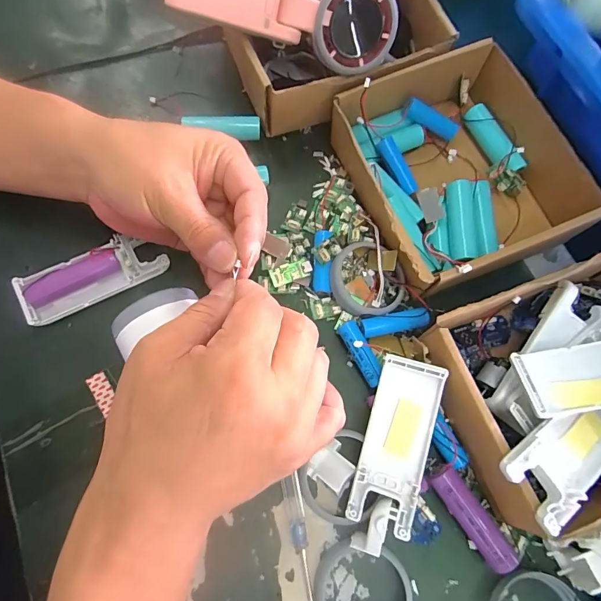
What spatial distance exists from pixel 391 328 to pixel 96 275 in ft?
0.715

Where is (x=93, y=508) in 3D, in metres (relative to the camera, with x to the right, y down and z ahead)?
(-0.092, 0.093, 0.166)

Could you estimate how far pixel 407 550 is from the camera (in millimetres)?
253

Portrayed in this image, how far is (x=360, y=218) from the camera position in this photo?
317 millimetres

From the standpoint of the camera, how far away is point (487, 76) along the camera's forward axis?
33.5cm

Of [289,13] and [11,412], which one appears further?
[289,13]

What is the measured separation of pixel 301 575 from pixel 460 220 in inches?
10.80

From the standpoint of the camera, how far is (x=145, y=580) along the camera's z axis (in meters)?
0.165

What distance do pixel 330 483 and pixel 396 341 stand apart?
108 millimetres

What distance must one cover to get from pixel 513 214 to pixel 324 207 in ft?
0.516

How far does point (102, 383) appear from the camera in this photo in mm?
263

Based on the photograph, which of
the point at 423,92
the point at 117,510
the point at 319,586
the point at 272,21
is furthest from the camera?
the point at 423,92

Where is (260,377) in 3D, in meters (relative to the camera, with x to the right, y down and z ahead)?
(-0.017, 0.032, 0.163)

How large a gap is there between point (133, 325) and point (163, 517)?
11.2 cm

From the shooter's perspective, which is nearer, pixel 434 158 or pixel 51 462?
pixel 51 462

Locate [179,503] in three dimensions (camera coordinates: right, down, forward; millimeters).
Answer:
(-53, 88, 165)

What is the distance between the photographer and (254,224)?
22.1 centimetres

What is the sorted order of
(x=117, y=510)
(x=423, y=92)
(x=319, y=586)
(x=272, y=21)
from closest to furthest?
1. (x=117, y=510)
2. (x=319, y=586)
3. (x=272, y=21)
4. (x=423, y=92)

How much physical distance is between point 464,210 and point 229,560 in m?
0.299

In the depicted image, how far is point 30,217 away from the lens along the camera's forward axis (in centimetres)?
29.8

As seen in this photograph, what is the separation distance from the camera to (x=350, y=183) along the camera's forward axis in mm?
339

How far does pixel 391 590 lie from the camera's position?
24.3 cm

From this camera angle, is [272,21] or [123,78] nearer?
[272,21]
